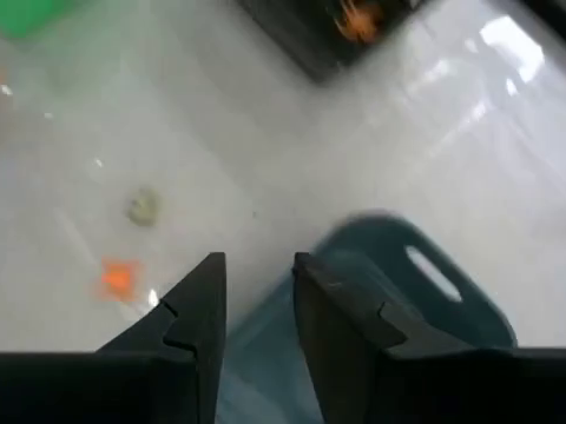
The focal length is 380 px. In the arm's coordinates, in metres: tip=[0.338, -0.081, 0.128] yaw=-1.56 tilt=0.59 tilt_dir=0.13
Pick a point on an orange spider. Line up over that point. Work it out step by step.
Orange spider: at (357, 28)
Spot straight below the gripper: (264, 288)
Gap right in the picture ~ 0.066 m
Gap up in the picture ~ 0.170 m
Picture right, in the arm's axes = (cos(yaw), sin(yaw)) = (cos(-1.56), sin(-1.56)) = (0.011, -1.000)
Picture up, in the arm's axes = (-sin(yaw), cos(yaw)) = (1.000, 0.011)
Move = gap right * picture right + gap up * picture up = 0.066 * (0.011, -1.000) + 0.170 * (1.000, 0.011) = (0.171, -0.064) m
Goal = tip + move = (0.338, -0.081) + (0.171, -0.064) = (0.509, -0.145) m
Distance to move = sqrt(0.171**2 + (-0.064)**2) = 0.183 m
Lined up to begin with (within 0.02 m)? 0.183 >= 0.02, so no
